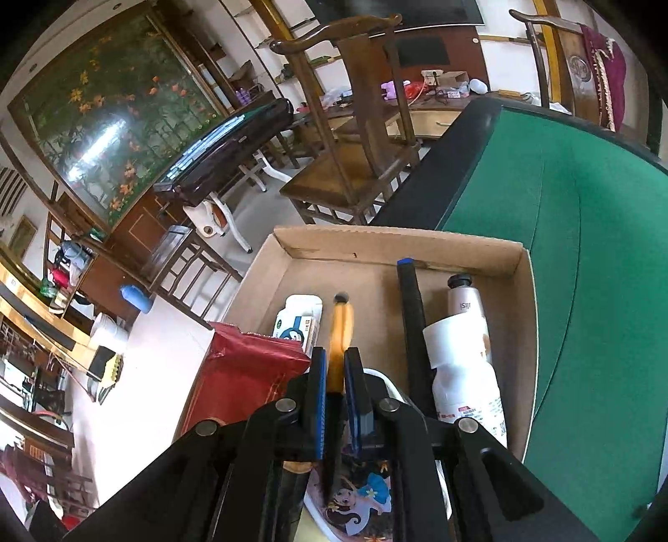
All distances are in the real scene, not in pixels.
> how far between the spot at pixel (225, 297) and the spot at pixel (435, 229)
1.52 m.
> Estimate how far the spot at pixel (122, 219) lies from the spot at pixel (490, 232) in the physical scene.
2.73 m.
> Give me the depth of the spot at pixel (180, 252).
1.23 m.
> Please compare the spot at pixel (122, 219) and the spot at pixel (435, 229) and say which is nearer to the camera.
The spot at pixel (435, 229).
